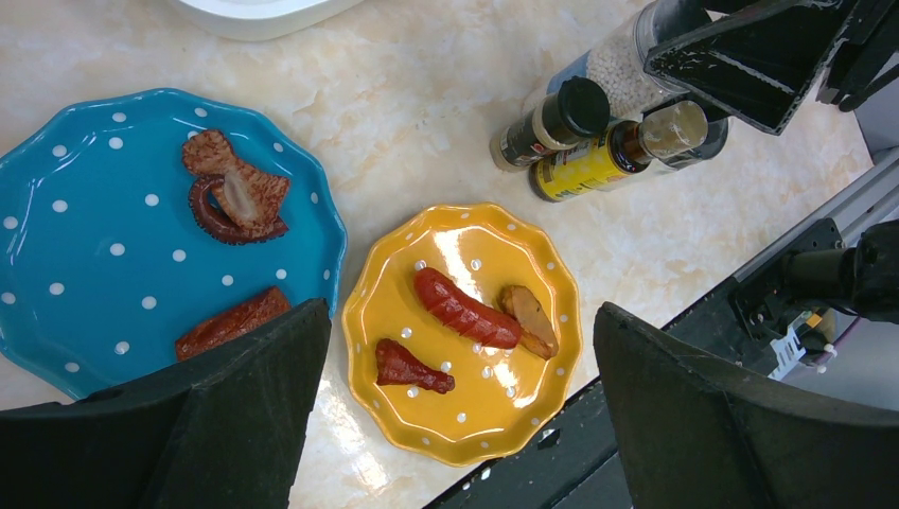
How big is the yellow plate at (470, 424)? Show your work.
Actual span ~ 19.2 cm
Edges: (451, 206), (473, 462)
Span in pixels = sqrt((473 - 451)**2 + (462 - 206)**2) = 257 px
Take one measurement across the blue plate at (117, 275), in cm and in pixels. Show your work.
Actual span ~ 14.6 cm
Edges: (109, 100), (186, 331)
Span in pixels = sqrt((186 - 109)**2 + (331 - 100)**2) = 243 px
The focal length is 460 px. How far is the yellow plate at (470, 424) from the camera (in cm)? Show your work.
Depth = focal length * actual span / span in pixels = 460 * 19.2 / 257 = 34.4 cm
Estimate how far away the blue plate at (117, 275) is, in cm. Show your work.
Depth = focal length * actual span / span in pixels = 460 * 14.6 / 243 = 27.6 cm
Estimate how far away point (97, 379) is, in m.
0.263
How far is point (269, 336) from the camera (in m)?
0.109
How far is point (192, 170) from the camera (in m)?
0.281
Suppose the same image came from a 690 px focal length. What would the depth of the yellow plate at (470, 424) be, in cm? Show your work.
Depth = focal length * actual span / span in pixels = 690 * 19.2 / 257 = 51.5 cm
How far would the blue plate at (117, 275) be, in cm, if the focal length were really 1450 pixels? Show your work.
Depth = focal length * actual span / span in pixels = 1450 * 14.6 / 243 = 87.1 cm
